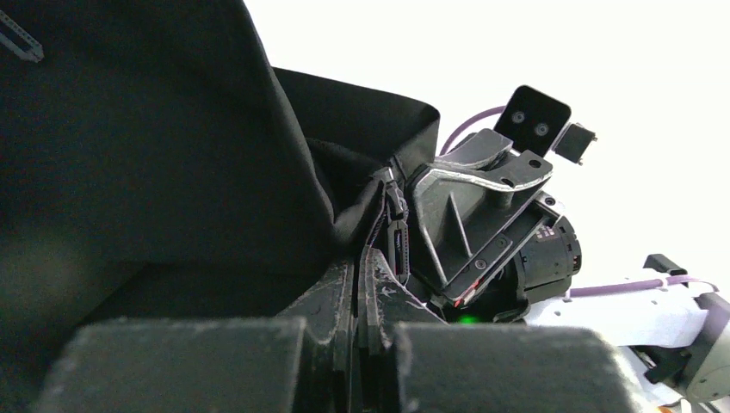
<question>What distance is the point at (531, 98) from the camera at? Round it. Tell me briefly.</question>
<answer>25 centimetres.</answer>
<question>Find the real distance, not the image one, between the point at (427, 245) and the point at (52, 74). Round it. Tell me briefly.</question>
<answer>About 18 centimetres apart.</answer>
<question>the point at (358, 164) vs the point at (68, 391), which is further away
Answer in a sentence.</question>
<answer>The point at (358, 164) lies farther out.</answer>
<question>From the camera, how far is the point at (52, 74)? Round it. Answer in a sentence.</question>
<answer>Its depth is about 16 centimetres.</answer>
<question>What distance is there between the point at (358, 164) and the point at (68, 391)? Round it. Tell me briefly.</question>
<answer>Just about 12 centimetres.</answer>
<question>depth of the point at (603, 27)
Round it. Answer in a sentence.</question>
<answer>It's 58 centimetres away.</answer>
<question>what is distance of the point at (465, 200) to the camera
Round it. Tell me briefly.</question>
<answer>18 centimetres or so.</answer>
<question>How far back from the lens is the point at (427, 245)? Round it. Tell me briefly.</question>
<answer>Around 17 centimetres.</answer>
